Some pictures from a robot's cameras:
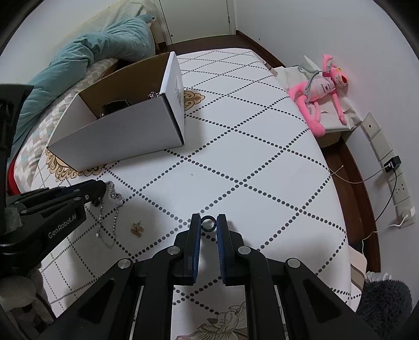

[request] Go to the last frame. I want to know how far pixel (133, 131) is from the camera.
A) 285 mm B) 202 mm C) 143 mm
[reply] C
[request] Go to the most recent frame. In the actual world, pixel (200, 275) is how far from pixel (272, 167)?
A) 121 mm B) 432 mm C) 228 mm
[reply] A
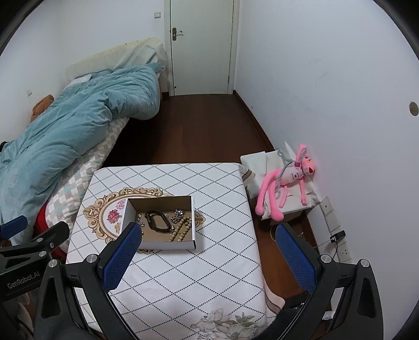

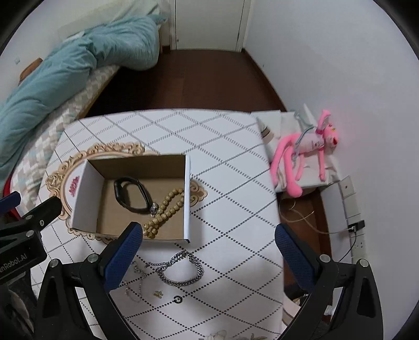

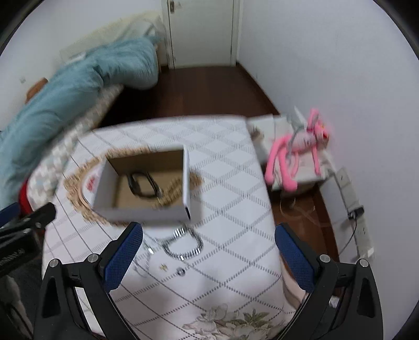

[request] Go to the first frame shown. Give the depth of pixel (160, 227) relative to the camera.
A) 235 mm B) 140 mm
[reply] B
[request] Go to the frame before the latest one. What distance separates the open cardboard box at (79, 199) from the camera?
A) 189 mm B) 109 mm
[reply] A
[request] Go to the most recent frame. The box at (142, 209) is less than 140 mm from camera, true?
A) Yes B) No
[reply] B
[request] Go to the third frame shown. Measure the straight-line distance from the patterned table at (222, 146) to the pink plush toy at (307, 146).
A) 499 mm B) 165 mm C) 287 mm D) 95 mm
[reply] A
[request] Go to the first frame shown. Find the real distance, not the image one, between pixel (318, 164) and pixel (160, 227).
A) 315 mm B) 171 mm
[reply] B
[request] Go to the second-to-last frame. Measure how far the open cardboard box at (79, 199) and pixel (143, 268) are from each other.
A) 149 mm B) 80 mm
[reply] A
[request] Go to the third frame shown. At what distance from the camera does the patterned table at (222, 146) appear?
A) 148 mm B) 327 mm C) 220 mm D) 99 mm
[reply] B
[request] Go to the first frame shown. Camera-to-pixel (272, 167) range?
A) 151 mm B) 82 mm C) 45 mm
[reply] A
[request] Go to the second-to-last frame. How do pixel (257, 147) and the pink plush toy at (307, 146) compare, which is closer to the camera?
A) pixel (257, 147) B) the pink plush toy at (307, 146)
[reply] A
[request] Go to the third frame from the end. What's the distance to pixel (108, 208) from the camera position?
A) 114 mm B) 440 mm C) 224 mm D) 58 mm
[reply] B
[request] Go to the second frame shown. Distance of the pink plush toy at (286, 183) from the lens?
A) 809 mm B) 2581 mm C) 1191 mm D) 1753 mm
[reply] A
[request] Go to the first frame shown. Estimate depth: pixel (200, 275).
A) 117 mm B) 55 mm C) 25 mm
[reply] A
